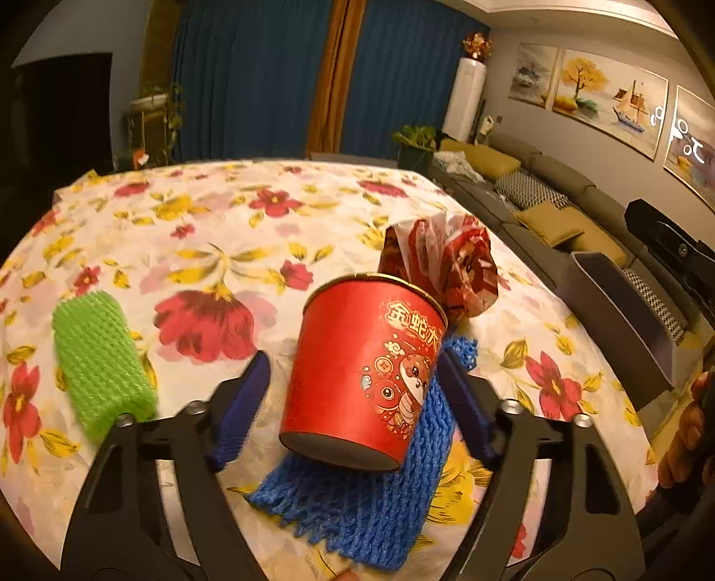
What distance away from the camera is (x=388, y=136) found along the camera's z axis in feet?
9.636

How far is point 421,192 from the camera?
0.452 meters

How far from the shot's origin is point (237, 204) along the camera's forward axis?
30.6 centimetres

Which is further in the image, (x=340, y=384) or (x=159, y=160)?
(x=159, y=160)

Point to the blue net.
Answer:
(375, 501)

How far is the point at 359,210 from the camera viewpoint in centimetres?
34.5

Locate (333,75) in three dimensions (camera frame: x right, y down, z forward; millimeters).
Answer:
(-232, -2289, 2328)

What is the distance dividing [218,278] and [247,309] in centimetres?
4.5

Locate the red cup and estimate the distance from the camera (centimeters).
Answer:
[364,376], 9.3 centimeters

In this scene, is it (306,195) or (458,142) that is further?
(458,142)

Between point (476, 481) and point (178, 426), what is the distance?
15.1 cm

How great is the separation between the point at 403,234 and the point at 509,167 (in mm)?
2542

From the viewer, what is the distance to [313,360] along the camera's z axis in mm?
102

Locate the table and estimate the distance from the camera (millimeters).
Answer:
(224,233), 255 millimeters

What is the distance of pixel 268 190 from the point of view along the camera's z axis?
0.352 metres

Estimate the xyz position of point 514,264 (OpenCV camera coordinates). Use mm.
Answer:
(213, -27, 317)

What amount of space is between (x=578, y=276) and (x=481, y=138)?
132.14 inches

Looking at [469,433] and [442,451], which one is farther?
[442,451]

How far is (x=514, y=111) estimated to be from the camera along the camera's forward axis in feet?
7.162

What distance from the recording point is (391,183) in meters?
0.459
